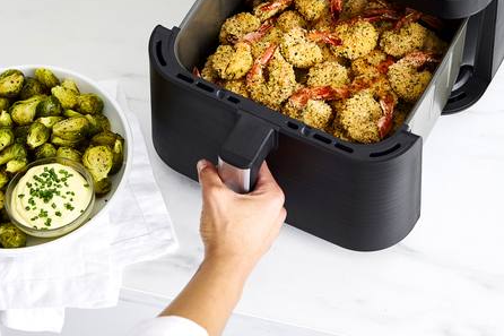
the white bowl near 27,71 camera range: 4.7ft
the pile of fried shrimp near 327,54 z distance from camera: 4.6ft
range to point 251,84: 4.4ft
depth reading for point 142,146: 4.7ft
